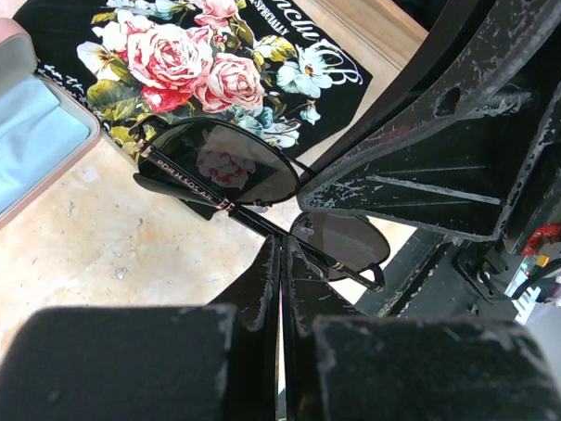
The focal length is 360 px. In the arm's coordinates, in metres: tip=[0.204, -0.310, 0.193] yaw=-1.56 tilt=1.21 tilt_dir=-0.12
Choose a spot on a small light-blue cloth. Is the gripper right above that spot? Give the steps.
Small light-blue cloth: at (27, 133)
Where the gripper would land: (217, 282)
Offset right in the image: about -0.160 m
Offset up in the image: about 0.110 m
Image right, in the arm's axes = (cos(yaw), sin(yaw)) = (cos(-1.56), sin(-1.56)) = (0.011, -1.000)
Image up, in the arm's axes = (-sin(yaw), cos(yaw)) = (1.000, 0.011)
Move = offset right * image right + offset up * image up = -0.160 * (0.011, -1.000) + 0.110 * (1.000, 0.011) = (0.108, 0.161) m
Target = tip + move = (0.204, -0.310) + (0.108, 0.161) = (0.312, -0.149) m
Length of the move = sqrt(0.108^2 + 0.161^2) = 0.194 m
Lined up (within 0.02 m)? 0.194 >= 0.02, so no
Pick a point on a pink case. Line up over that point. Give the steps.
Pink case: at (6, 50)
Where the gripper would land: (217, 282)
Offset right in the image: about -0.157 m
Offset up in the image: about 0.136 m
Image right, in the arm's axes = (cos(yaw), sin(yaw)) = (cos(-1.56), sin(-1.56)) = (0.011, -1.000)
Image up, in the arm's axes = (-sin(yaw), cos(yaw)) = (1.000, 0.011)
Move = offset right * image right + offset up * image up = -0.157 * (0.011, -1.000) + 0.136 * (1.000, 0.011) = (0.134, 0.158) m
Target = tip + move = (0.204, -0.310) + (0.134, 0.158) = (0.338, -0.152) m
Length of the move = sqrt(0.134^2 + 0.158^2) = 0.207 m
Lined up already (within 0.02 m)? 0.207 >= 0.02, so no
